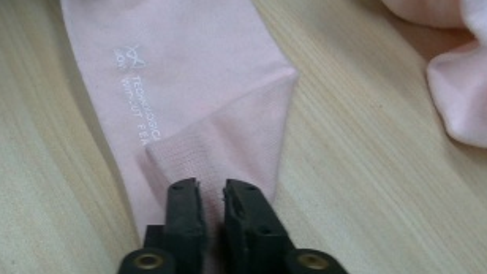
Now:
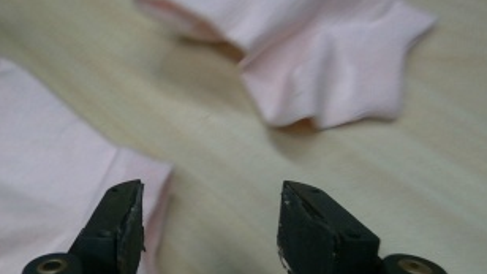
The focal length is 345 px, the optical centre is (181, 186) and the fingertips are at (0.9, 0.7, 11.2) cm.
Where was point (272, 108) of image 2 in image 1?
[461, 120]
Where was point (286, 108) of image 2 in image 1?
out of view
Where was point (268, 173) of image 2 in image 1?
[441, 193]
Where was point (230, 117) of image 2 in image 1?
[406, 115]
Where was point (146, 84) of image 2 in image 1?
[312, 41]
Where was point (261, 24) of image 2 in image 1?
out of view
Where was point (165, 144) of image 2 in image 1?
[330, 122]
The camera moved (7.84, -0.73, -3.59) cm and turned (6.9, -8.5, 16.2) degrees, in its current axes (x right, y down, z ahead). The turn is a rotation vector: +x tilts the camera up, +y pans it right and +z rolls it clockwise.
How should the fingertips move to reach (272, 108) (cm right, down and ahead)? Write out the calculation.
Match in image 1: (461, 120)
Lens distortion: small
With the camera's turn undone = (461, 120) rotated by (-6.9, 8.5, -16.2) degrees = (517, 65)
Shift in x = 517 − 272 = 245 px
Pixels from centre = 517 − 181 = 336 px
Depth = (focal length × move right − pixels from centre × move ahead) ÷ shift = (345 × 7.84 − 336 × (-3.59)) ÷ 245 = (2704.8 − (-1206.24)) ÷ 245 = 3911.04 ÷ 245 = 16.0 cm
Right of the camera = (x − centre x) × depth ÷ focal length = (272 − 181) × 16.0 ÷ 345 = 4.2 cm
Down from the camera = (y − centre y) × depth ÷ focal length = (108 − 186) × 16.0 ÷ 345 = -3.6 cm
From the fingertips = (right, down, depth) − fingertips = (4.2, -3.6, 16.0) − (0.9, 0.7, 11.2) = (3.3, -4.3, 4.8) cm
Between the fingers? no
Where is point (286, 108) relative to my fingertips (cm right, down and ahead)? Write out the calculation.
Match in image 1: out of view, so can't triangulate
Depth ≈ 15.2 cm
Right of the camera = (x − centre x) × depth ÷ focal length = (286 − 181) × 15.2 ÷ 345 = 4.6 cm
Down from the camera = (y − centre y) × depth ÷ focal length = (108 − 186) × 15.2 ÷ 345 = -3.4 cm
From the fingertips = (right, down, depth) − fingertips = (4.6, -3.4, 15.2) − (0.9, 0.7, 11.2) = (3.7, -4.1, 4.0) cm
Between the fingers? no
